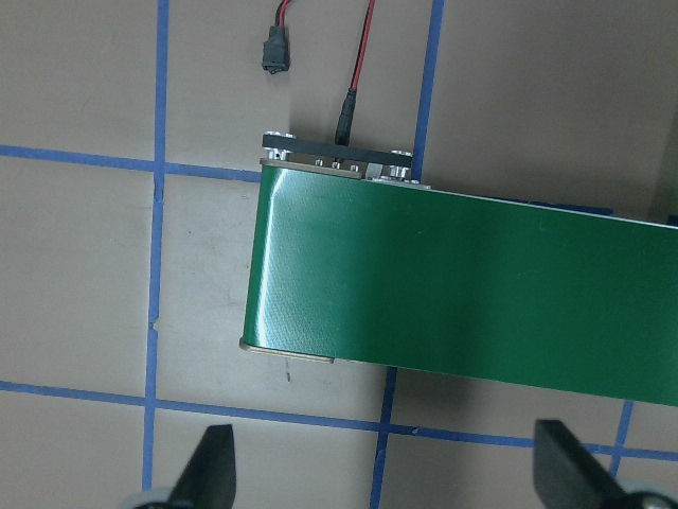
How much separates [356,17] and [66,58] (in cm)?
26.7

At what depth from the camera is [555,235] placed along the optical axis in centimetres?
39.2

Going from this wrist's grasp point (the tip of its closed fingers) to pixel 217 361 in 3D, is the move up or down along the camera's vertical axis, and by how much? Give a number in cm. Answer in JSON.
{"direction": "down", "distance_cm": 4.8}

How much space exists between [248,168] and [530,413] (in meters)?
0.370

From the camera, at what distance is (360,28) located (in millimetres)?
438

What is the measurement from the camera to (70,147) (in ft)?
1.517

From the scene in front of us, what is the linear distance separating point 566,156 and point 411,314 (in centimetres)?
21.1

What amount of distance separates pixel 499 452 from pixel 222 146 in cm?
41.2

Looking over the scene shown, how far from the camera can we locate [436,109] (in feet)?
1.472

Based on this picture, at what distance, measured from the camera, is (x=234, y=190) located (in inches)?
18.33

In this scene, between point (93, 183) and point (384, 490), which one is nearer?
point (93, 183)

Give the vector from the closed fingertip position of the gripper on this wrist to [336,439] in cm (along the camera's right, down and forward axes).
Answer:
(-1.8, 13.2, 34.8)

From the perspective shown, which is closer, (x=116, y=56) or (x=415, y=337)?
(x=415, y=337)

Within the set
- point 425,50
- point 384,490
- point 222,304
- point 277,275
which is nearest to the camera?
point 277,275

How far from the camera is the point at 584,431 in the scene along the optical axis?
50.0 cm

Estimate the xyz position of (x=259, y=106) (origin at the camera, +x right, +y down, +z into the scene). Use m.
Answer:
(-0.076, -0.138, 0.452)

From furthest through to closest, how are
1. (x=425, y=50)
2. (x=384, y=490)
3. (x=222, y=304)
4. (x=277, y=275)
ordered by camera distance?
(x=384, y=490) > (x=222, y=304) > (x=425, y=50) > (x=277, y=275)

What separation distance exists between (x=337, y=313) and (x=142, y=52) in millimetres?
295

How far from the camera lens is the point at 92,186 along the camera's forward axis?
0.468 meters

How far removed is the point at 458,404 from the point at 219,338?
9.83 inches

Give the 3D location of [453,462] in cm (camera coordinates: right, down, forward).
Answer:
(11.6, 21.4, 51.0)

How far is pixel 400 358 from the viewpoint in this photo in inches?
16.23

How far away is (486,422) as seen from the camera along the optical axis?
50.1cm

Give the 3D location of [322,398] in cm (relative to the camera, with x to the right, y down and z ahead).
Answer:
(-2.0, 14.4, 50.1)

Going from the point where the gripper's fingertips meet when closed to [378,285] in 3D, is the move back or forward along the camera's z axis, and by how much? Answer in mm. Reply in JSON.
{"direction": "forward", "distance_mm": 242}

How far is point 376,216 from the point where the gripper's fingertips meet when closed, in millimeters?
250

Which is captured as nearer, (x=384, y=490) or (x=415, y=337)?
(x=415, y=337)
